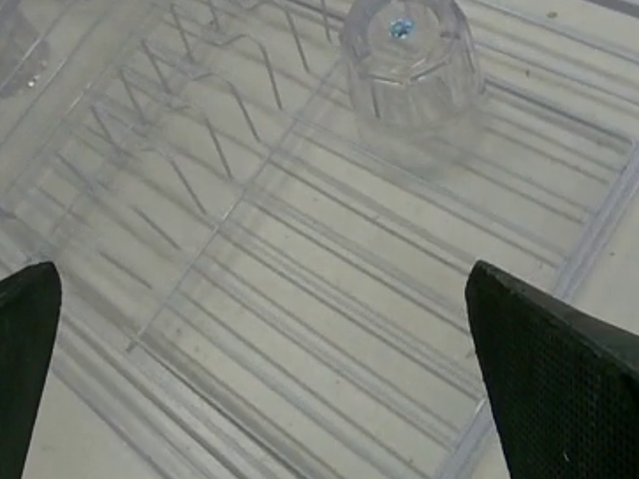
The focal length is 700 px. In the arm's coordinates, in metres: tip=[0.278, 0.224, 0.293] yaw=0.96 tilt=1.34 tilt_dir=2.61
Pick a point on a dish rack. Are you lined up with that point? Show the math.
Dish rack: at (263, 328)
Going straight down, the gripper lands at: (424, 415)
Gap right in the picture ≈ -0.096 m
Gap up in the picture ≈ 0.056 m
Picture right, in the arm's axes = (cos(yaw), sin(yaw)) = (cos(0.96), sin(0.96)) = (0.574, 0.819)
Picture up, in the arm's axes = (-sin(yaw), cos(yaw)) = (-0.819, 0.574)
Move = gap right × picture right + gap up × picture up = -0.096 × (0.574, 0.819) + 0.056 × (-0.819, 0.574) = (-0.101, -0.046) m
Goal = tip + move = (0.278, 0.224) + (-0.101, -0.046) = (0.177, 0.178) m
Length of the move = √((-0.101)² + (-0.046)²) = 0.111 m
Lined up (within 0.02 m)? 0.111 ≥ 0.02, so no
